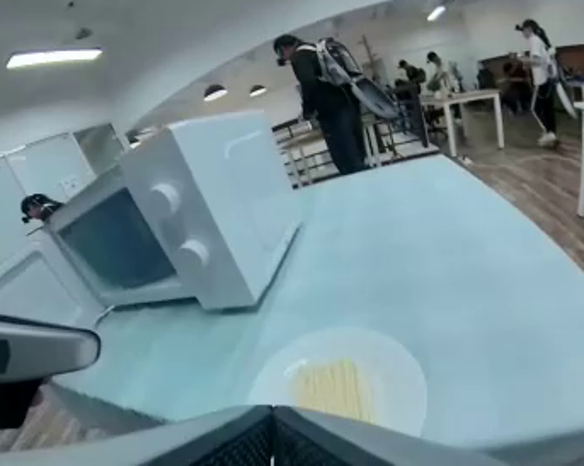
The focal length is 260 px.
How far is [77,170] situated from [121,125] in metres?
1.296

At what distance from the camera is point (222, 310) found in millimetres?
367

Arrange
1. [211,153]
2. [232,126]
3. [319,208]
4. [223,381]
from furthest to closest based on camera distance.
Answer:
[319,208]
[232,126]
[211,153]
[223,381]

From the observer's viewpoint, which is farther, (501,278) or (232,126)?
(232,126)

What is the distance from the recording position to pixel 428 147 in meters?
3.549

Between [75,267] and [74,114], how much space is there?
433.8 centimetres

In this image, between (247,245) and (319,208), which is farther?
(319,208)

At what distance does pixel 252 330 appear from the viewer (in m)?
0.306

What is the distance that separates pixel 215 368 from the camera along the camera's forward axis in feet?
0.858

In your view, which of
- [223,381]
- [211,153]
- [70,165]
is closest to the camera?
[223,381]

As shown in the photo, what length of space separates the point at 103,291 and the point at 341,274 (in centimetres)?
51.6

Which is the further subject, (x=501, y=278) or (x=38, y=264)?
(x=38, y=264)

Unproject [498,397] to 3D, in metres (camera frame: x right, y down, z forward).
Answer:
(0.158, 0.115, 0.140)

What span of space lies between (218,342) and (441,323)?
26.2 cm

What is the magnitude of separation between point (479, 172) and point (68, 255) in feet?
10.379

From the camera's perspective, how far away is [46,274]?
0.392 metres

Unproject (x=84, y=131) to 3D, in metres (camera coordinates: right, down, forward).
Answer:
(-3.179, -1.718, 3.290)

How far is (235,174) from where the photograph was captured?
0.338m

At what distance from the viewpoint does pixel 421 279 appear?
0.291 m

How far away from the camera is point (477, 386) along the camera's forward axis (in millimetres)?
154

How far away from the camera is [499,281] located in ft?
0.789

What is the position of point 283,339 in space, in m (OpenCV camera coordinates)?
(-0.009, 0.121, 0.275)

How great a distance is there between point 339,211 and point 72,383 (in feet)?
2.056
